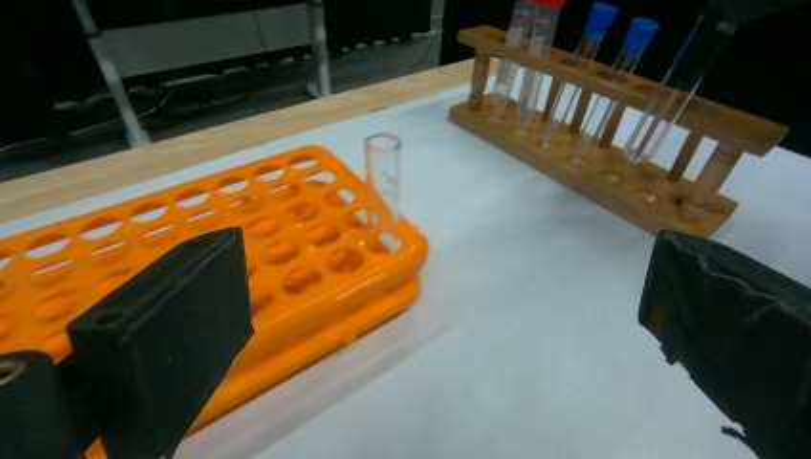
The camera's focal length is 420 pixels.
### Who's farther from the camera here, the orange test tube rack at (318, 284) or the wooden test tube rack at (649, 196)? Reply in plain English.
Probably the wooden test tube rack.

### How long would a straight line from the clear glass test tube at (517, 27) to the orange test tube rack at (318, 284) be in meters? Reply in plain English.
Straight line: 0.265 meters.

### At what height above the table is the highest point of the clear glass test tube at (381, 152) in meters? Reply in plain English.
It reaches 0.101 meters.

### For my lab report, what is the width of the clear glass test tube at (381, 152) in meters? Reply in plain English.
About 0.014 meters across.

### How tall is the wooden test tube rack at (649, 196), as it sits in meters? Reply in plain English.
Its top is 0.085 meters up.

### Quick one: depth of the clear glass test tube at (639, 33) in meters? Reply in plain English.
Roughly 0.265 meters.

